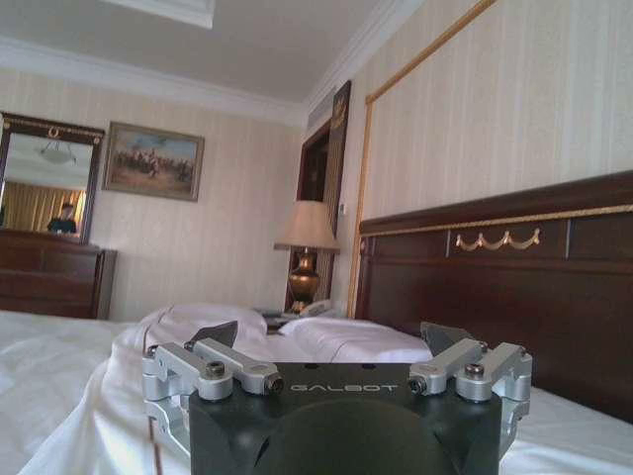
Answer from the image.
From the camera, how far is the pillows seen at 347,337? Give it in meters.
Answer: 1.361
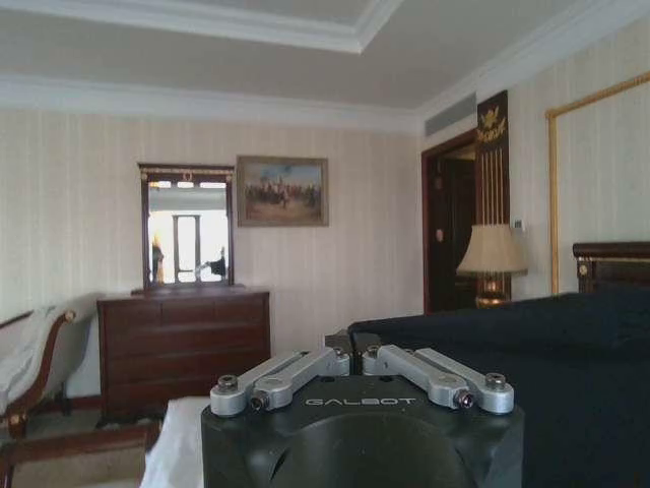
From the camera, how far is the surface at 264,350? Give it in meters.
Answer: 2.927
